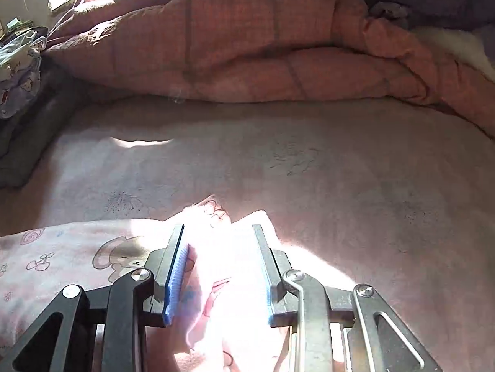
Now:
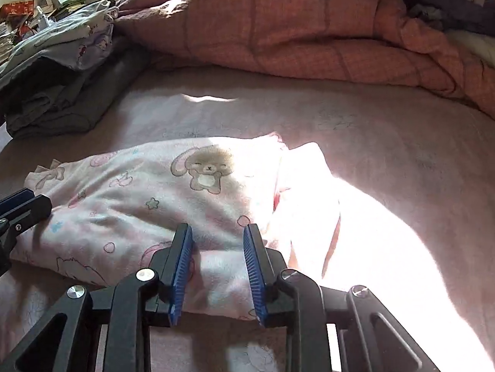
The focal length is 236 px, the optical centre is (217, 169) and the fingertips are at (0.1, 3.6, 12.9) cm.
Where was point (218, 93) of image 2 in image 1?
[152, 134]
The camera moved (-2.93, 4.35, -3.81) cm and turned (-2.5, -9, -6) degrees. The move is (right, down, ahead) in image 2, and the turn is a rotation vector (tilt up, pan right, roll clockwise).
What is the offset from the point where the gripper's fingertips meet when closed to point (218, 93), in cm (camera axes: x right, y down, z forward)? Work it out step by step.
In image 1: (152, 134)
Lens distortion: small
Corrected for the turn = (152, 134) rotated by (2.5, 9, 6) degrees = (195, 120)
Shift in y = 120 - 93 = 27 px
Pixels from centre = 120 - 169 = -49 px
Depth = (focal length × move down - pixels from centre × move ahead) / shift = (236 × 4.35 - (-49) × (-3.81)) / 27 = (1026.6 - 186.69) / 27 = 839.91 / 27 = 31.1 cm
Right of the camera ≈ 0.1 cm
Down from the camera ≈ -10.4 cm
From the fingertips = (right, down, depth) - fingertips = (0.1, -10.4, 31.1) - (0.1, 3.6, 12.9) = (0.0, -14.0, 18.2) cm
Would the fingertips close on that exact spot? no
